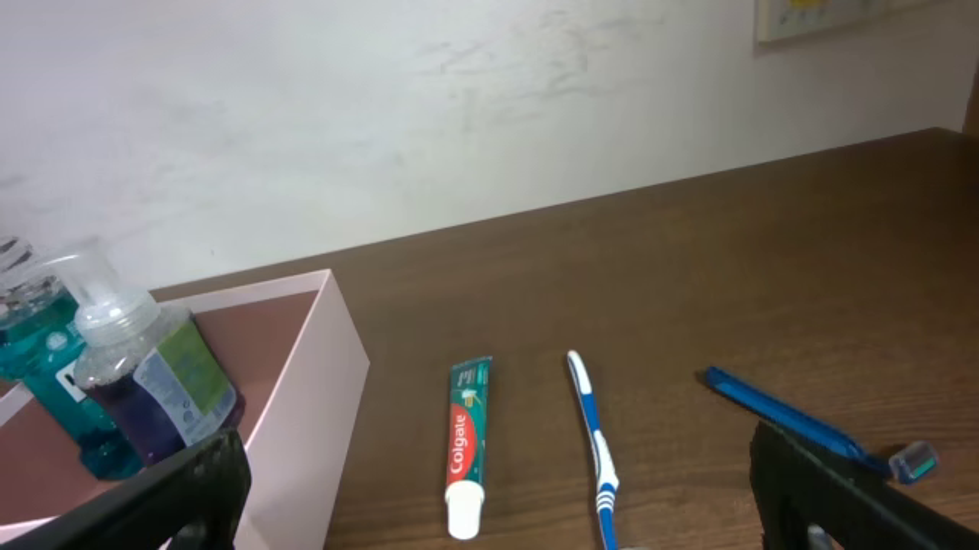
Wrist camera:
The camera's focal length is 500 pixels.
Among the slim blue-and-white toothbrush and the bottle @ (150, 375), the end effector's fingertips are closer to the slim blue-and-white toothbrush.
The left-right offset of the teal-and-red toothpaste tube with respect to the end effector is 12 mm to the left.
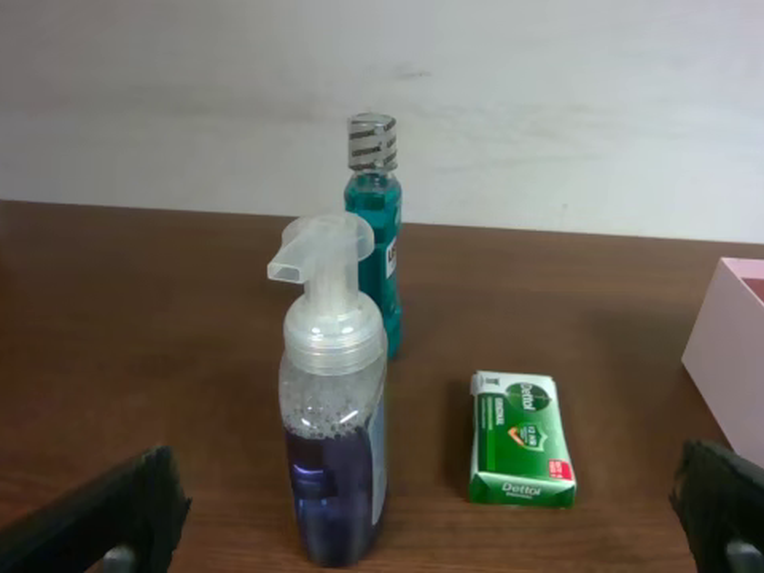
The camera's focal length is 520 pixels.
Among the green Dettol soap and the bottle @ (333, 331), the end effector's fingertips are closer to the bottle.
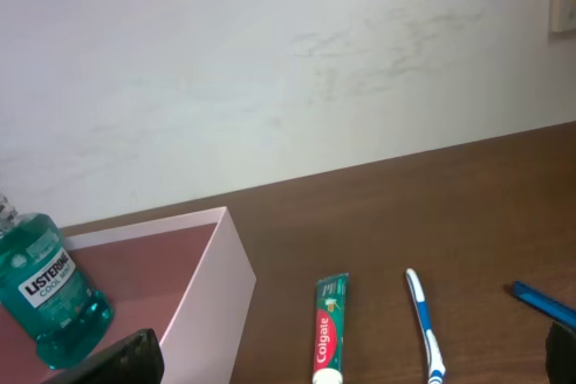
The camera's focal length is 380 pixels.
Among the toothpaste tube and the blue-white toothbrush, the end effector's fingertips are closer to the blue-white toothbrush.
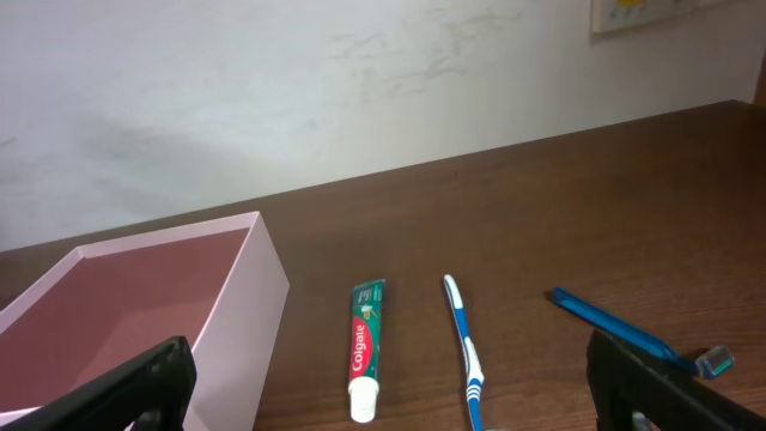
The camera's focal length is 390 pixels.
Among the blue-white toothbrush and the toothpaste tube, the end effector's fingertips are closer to the blue-white toothbrush.
